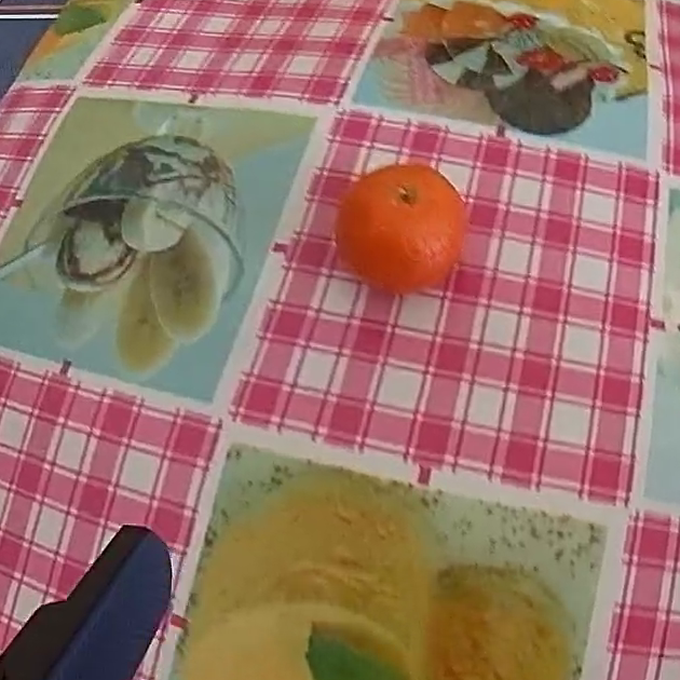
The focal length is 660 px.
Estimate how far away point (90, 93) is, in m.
0.25
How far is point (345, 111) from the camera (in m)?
0.24
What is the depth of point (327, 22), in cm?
26.4
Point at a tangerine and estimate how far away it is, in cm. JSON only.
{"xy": [403, 214], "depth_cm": 18.5}
